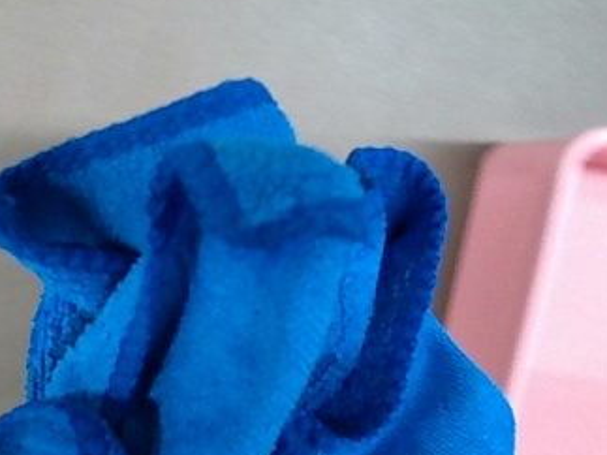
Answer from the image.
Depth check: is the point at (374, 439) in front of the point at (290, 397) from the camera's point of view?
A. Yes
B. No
B
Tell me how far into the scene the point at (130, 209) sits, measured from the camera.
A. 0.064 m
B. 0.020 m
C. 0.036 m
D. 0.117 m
D
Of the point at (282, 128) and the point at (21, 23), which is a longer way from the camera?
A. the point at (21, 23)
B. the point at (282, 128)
A
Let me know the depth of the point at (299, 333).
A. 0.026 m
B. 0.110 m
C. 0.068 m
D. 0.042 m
B
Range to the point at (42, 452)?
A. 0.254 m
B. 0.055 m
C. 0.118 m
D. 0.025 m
C
